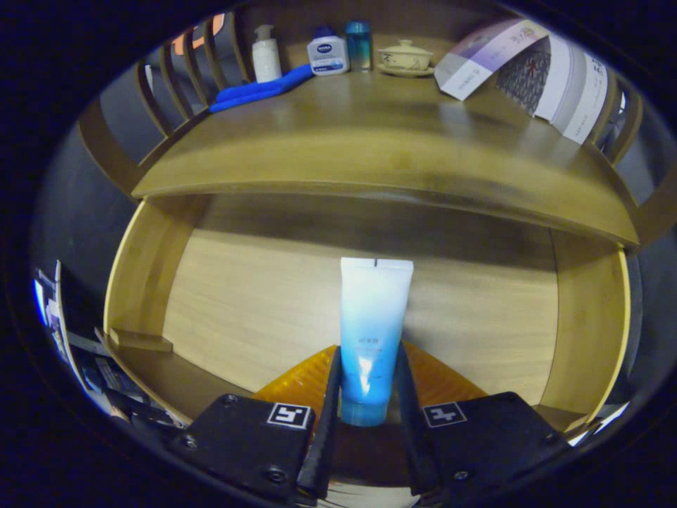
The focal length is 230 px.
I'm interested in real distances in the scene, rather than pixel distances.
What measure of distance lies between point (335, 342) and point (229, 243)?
18.3 cm

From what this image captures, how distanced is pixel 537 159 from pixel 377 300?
17.8 centimetres

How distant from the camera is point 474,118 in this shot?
144 mm

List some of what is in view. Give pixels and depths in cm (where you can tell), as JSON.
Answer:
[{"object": "white pump bottle", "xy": [265, 55]}, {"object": "white-to-blue squeeze tube", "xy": [370, 331], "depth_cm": 11.9}, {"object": "blue lid", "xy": [325, 32]}, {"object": "pulled-open wooden drawer", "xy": [253, 310], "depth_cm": 21.6}, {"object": "lidded ceramic cup", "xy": [406, 57]}, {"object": "blue bottle", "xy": [359, 44]}]

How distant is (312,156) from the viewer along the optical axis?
0.138 m

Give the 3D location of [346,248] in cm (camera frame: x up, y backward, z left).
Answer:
(0.6, -23.1, -0.8)

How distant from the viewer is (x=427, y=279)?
20.0 cm

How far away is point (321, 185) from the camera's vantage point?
0.413ft

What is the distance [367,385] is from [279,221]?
216mm

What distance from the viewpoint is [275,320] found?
208mm

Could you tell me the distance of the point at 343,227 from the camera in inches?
9.57

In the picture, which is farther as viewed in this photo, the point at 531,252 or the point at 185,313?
the point at 185,313

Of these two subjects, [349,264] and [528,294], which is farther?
[528,294]

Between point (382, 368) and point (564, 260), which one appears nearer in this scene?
point (382, 368)

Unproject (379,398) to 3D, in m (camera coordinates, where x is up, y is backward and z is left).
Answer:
(-0.104, -0.112, -0.021)

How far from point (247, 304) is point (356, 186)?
0.584 feet

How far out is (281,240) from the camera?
249 millimetres

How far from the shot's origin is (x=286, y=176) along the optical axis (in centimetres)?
13.3
